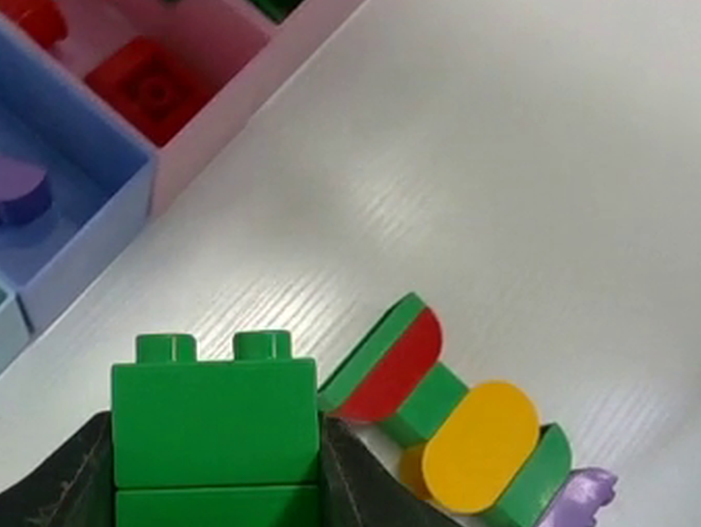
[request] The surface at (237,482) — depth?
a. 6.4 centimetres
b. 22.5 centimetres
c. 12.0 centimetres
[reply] c
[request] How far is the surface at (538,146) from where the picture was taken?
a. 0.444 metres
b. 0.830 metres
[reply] a
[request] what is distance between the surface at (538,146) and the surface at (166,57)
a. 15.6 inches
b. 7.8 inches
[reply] b
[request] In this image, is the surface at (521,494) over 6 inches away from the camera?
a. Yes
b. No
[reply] a
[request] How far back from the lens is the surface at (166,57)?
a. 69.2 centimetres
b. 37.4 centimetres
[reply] b
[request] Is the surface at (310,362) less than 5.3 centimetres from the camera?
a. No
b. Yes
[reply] a
